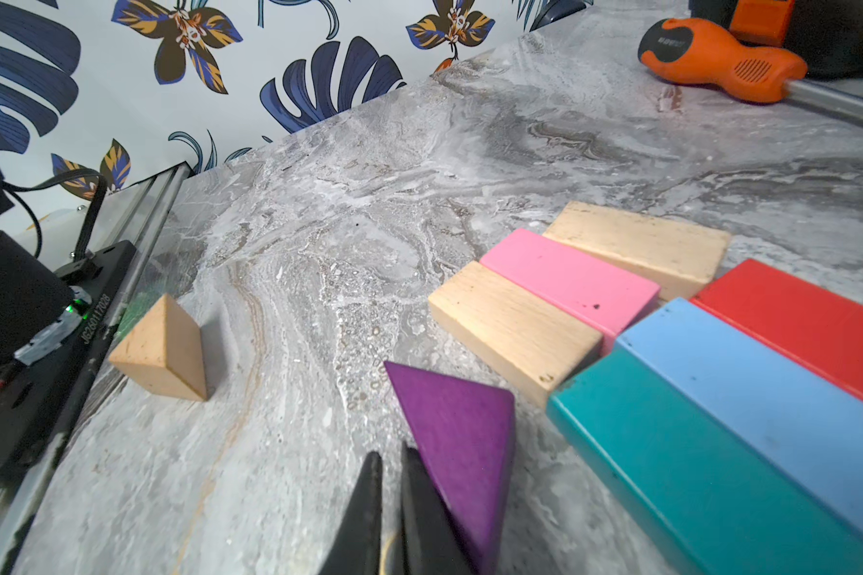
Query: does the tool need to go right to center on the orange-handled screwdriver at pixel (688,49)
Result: yes
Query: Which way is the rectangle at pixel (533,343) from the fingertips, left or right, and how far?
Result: 4.7 centimeters right
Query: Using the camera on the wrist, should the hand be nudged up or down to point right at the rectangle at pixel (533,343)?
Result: up
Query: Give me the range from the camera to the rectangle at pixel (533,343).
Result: approximately 11.1 centimeters
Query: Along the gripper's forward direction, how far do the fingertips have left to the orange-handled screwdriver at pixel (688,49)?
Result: approximately 20.2 centimeters
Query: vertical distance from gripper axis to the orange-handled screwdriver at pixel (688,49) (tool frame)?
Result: 12.2 centimeters up
